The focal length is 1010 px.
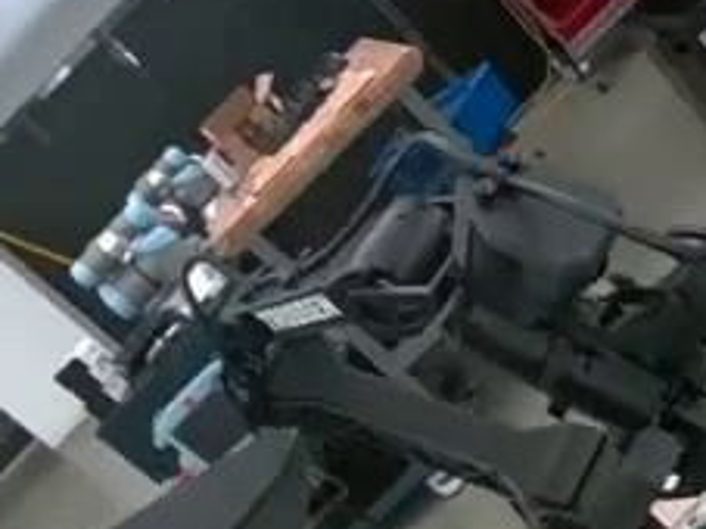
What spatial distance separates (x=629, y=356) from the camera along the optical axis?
49.3 cm

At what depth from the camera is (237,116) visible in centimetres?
328.9

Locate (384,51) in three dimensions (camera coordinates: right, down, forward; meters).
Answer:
(0.097, -0.620, 2.954)

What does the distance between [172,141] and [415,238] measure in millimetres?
4322

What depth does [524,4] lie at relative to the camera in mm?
4548

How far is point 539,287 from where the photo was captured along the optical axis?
0.469 m

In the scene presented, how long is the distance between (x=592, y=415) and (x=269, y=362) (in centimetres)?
26.4

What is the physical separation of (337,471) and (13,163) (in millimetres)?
2547

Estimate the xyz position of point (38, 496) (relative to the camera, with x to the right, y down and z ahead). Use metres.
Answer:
(-1.616, 1.205, 5.284)

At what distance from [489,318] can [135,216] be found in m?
2.369

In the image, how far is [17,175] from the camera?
477.1 cm

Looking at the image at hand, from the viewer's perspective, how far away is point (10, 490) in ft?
17.519

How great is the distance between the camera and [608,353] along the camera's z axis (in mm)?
497

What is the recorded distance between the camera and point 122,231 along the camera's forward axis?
271.6 cm

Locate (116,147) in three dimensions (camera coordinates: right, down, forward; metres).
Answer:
(-1.080, -0.535, 4.744)

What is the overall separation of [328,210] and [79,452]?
7.844 feet

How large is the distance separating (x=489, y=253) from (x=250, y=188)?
249.7cm

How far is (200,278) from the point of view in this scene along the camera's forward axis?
2723 millimetres
